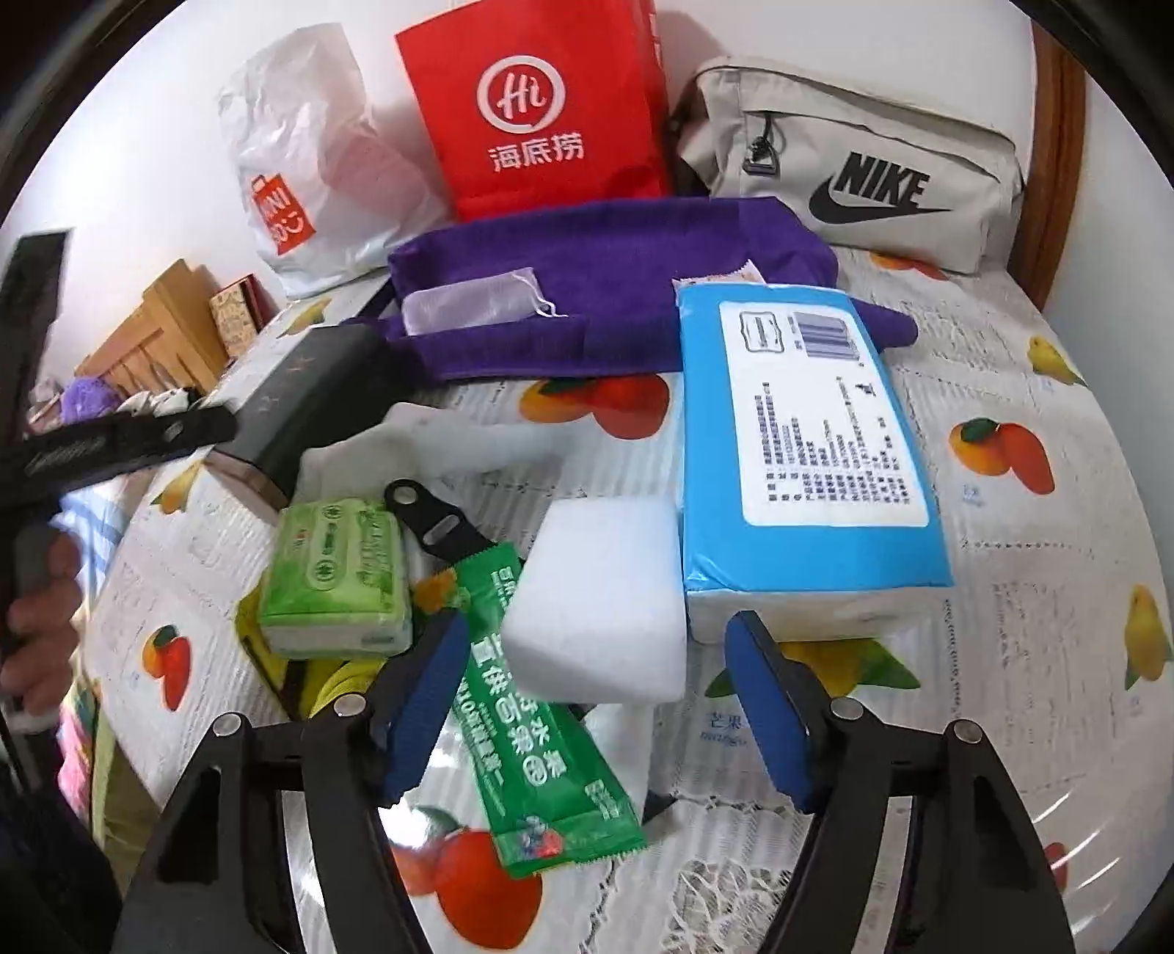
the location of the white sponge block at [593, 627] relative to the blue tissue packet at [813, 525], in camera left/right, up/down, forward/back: 0.064 meters to the left, 0.026 meters down and 0.006 meters back
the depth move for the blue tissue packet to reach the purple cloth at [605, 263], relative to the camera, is farther
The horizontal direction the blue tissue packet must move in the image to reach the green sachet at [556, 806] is left.
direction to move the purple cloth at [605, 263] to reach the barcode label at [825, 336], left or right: right
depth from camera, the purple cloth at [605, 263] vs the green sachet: farther
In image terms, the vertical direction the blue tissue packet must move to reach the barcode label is up.
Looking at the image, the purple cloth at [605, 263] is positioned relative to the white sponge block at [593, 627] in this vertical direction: up.
